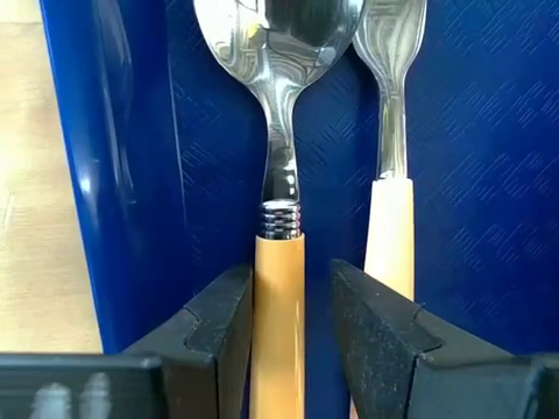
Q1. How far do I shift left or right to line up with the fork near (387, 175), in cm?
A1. Just about 2.3 centimetres to the right.

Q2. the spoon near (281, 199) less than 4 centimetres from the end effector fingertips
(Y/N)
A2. Y

